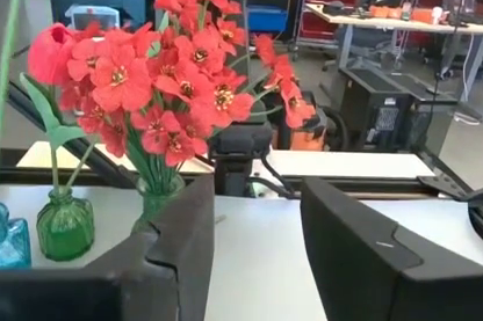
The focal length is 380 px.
Question: Does the end effector need a leftward or rightward shift to align with the small green vase located at x=66, y=214?
Answer: Left.

Question: How much higher or lower than the tool line is the small green vase located at x=66, y=214, as seen by the wrist camera, in meters?
Answer: 0.199 m down.

Question: How far ahead of your fingertips is the small green vase located at x=66, y=214, counting only the way the gripper faces, in meters?
Answer: 0.282 m.

